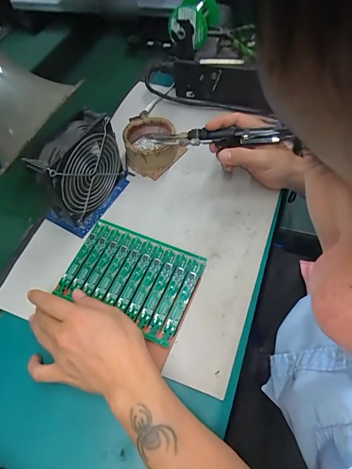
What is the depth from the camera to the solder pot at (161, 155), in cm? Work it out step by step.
Opposite edges: (127, 166), (172, 123)
Actual size across the line of sight ≈ 10.2 cm
Size in the image = √((172 − 127)² + (166 − 123)²) = 62 px
Focal length ≈ 310 px
Depth = focal length × actual size ÷ size in the image = 310 × 10.2 ÷ 62 = 51.0 cm
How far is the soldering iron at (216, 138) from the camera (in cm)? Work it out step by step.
Opposite edges: (143, 135), (302, 146)
Actual size across the line of sight ≈ 22.3 cm
Size in the image = √((302 − 143)² + (146 − 135)²) = 159 px
Depth = focal length × actual size ÷ size in the image = 310 × 22.3 ÷ 159 = 43.5 cm
